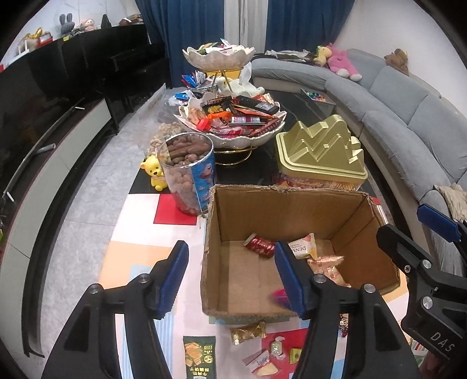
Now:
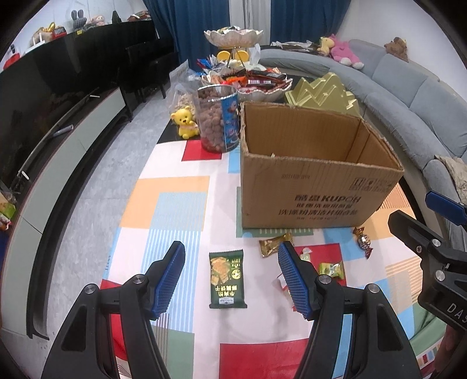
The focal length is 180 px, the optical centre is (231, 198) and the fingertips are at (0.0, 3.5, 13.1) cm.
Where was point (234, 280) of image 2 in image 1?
[206, 364]
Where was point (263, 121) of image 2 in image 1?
[241, 204]
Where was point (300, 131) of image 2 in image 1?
[287, 213]
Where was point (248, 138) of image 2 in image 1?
[223, 220]
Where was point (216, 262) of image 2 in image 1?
[189, 348]
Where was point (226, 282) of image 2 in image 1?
[199, 364]
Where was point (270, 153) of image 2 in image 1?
[248, 236]
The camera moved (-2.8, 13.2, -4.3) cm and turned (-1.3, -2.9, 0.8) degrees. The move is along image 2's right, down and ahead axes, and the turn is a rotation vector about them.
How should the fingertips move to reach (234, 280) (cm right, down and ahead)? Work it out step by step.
Match in image 1: (206, 364)
Lens distortion: too large to triangulate
Depth ≈ 23.3 cm
Right of the camera ≈ 0.4 cm
Down from the camera ≈ 11.5 cm
From the fingertips = (right, down, depth) − fingertips = (0.4, 11.5, 23.3) − (0.0, 3.5, 13.1) = (0.4, 8.0, 10.2) cm
Between the fingers? no
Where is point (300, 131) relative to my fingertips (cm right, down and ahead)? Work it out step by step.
Match in image 1: (287, 213)
Lens distortion: too large to triangulate
Depth ≈ 28.5 cm
Right of the camera ≈ 12.1 cm
Down from the camera ≈ -11.8 cm
From the fingertips = (right, down, depth) − fingertips = (12.1, -11.8, 28.5) − (0.0, 3.5, 13.1) = (12.1, -15.3, 15.4) cm
Between the fingers? no
